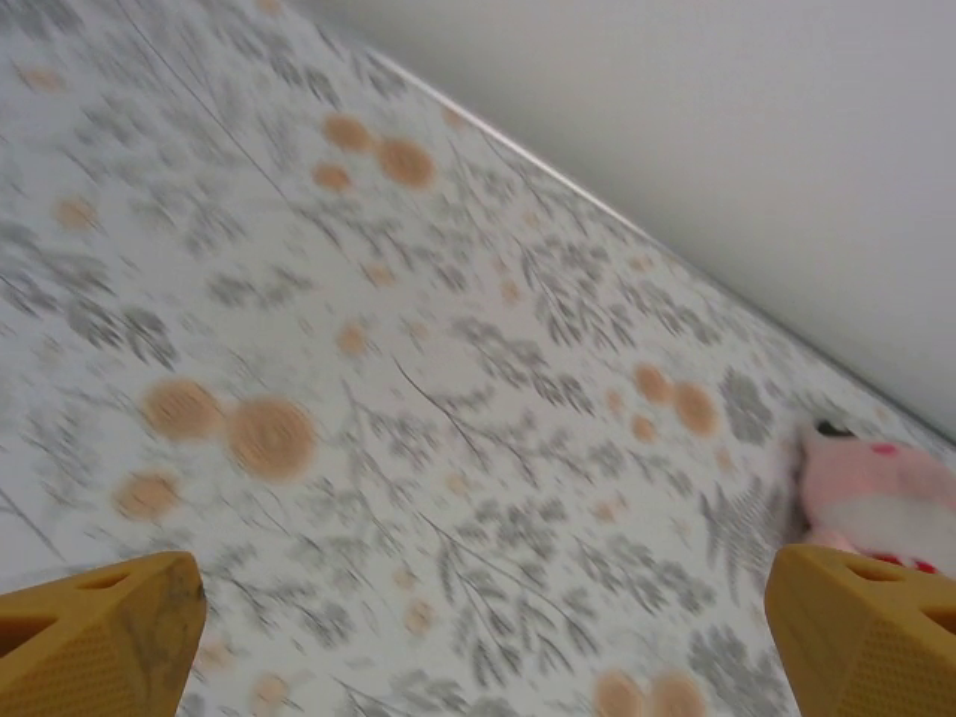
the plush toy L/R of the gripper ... Right.
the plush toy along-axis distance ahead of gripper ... 24.0 centimeters.
